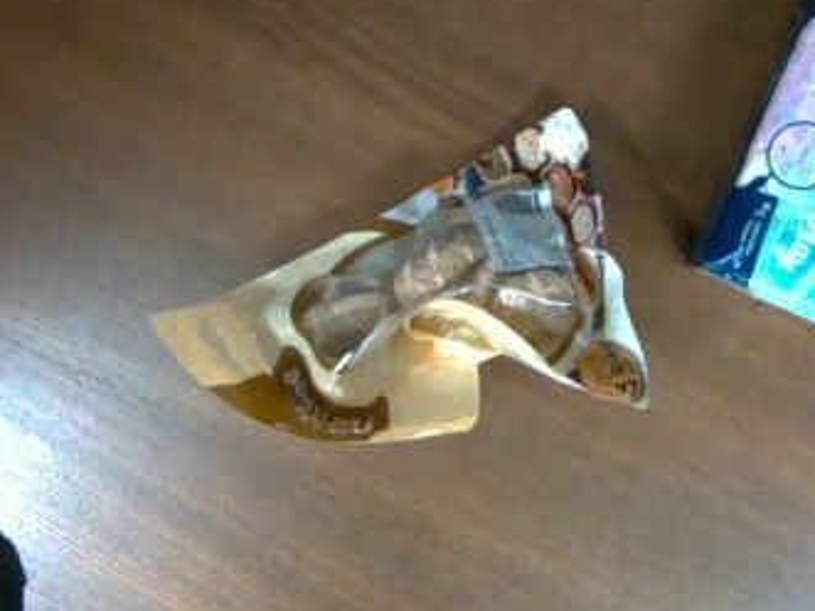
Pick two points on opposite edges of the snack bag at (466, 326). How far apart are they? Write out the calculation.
Real span ≈ 16.4 cm
Endpoints: (272, 426), (610, 253)
Span in pixels = √((610 − 272)² + (426 − 253)²) = 380 px
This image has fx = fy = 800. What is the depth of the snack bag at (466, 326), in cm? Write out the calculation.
Depth = focal length × real span ÷ span in pixels = 800 × 16.4 ÷ 380 = 34.5 cm
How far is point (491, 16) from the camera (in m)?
0.380
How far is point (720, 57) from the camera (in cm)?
37.4
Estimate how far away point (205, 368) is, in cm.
35.1
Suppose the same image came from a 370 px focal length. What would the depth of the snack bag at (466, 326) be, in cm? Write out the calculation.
Depth = focal length × real span ÷ span in pixels = 370 × 16.4 ÷ 380 = 16.0 cm
